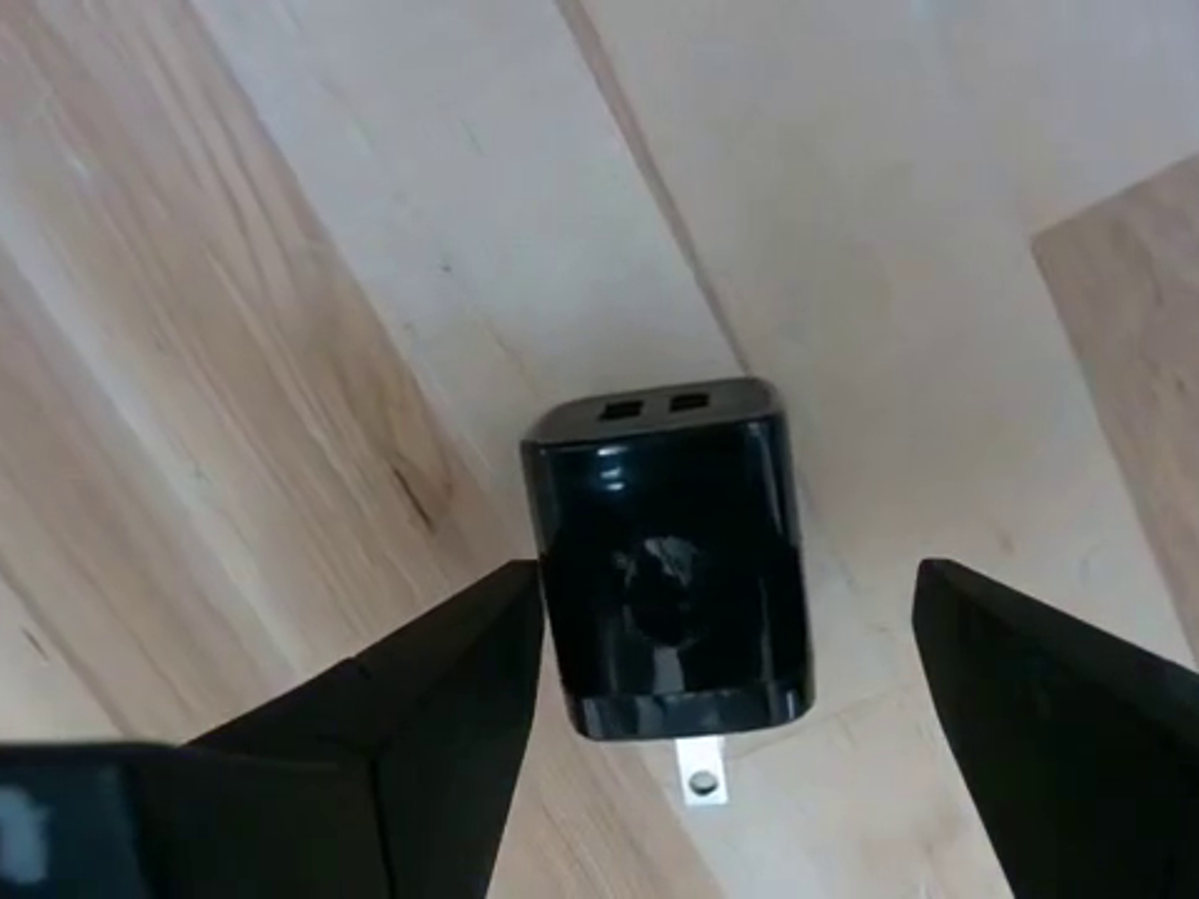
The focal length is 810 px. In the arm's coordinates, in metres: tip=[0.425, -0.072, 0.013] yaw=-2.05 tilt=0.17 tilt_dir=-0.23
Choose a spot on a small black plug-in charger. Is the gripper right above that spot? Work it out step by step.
Small black plug-in charger: at (665, 570)
Going straight down, the gripper lands at: (737, 598)
Offset right in the picture ≈ -0.009 m
Offset up in the picture ≈ 0.009 m
Picture right, in the arm's axes = (cos(yaw), sin(yaw)) = (cos(-2.05), sin(-2.05)) = (-0.461, -0.887)
Picture up, in the arm's axes = (-sin(yaw), cos(yaw)) = (0.887, -0.461)
Move = offset right × picture right + offset up × picture up = -0.009 × (-0.461, -0.887) + 0.009 × (0.887, -0.461) = (0.012, 0.004) m
New position = tip + move = (0.425, -0.072) + (0.012, 0.004) = (0.437, -0.068) m
Length of the move = √(0.012² + 0.004²) = 0.013 m
Lined up (within 0.02 m)? 0.013 < 0.02, so yes
